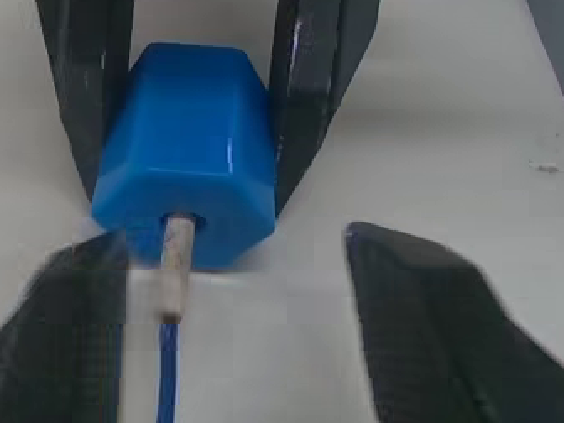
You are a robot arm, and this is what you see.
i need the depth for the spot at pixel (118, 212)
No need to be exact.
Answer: About 11 centimeters from the camera.
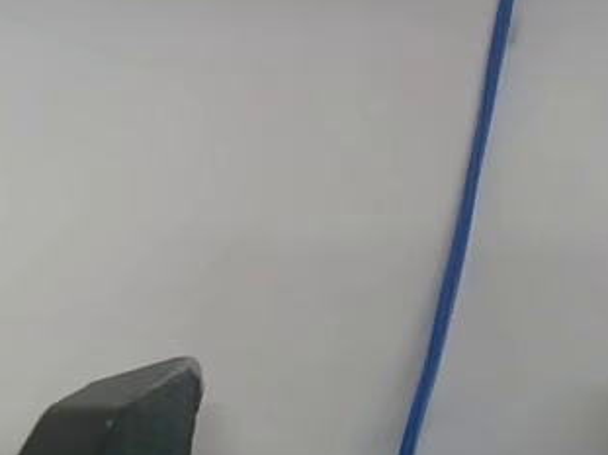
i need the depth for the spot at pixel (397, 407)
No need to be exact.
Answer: About 11 centimeters from the camera.
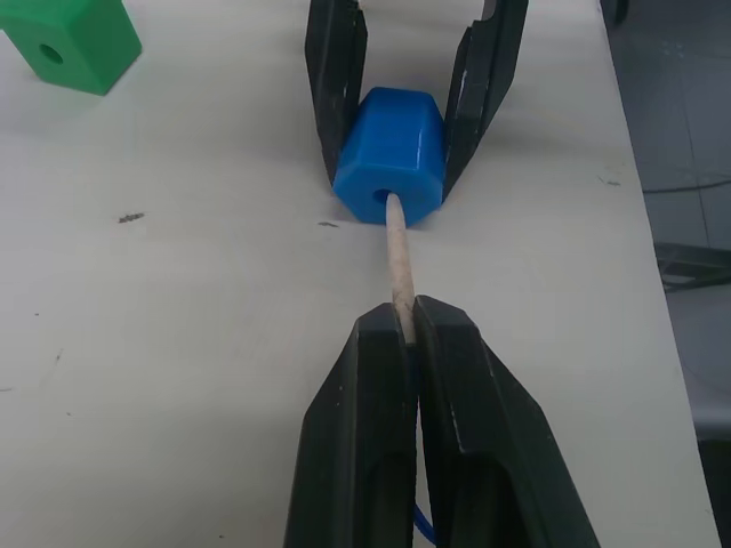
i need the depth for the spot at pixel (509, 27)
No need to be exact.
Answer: About 12 centimeters from the camera.
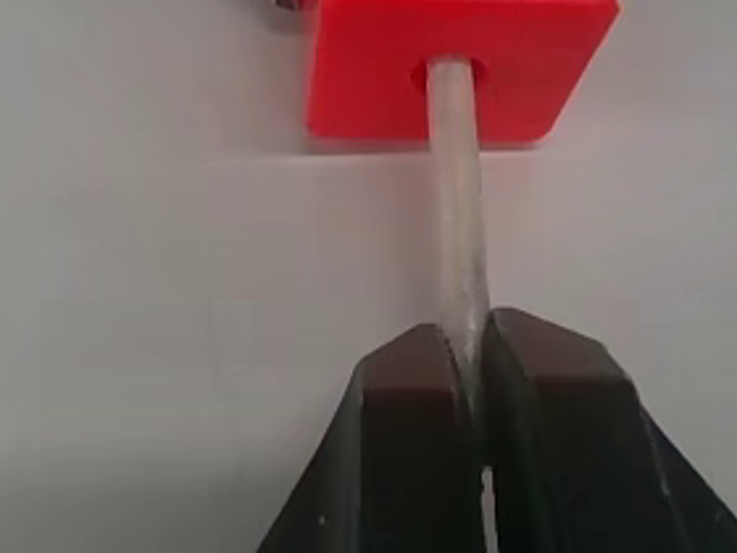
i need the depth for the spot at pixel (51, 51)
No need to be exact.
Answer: About 13 centimeters from the camera.
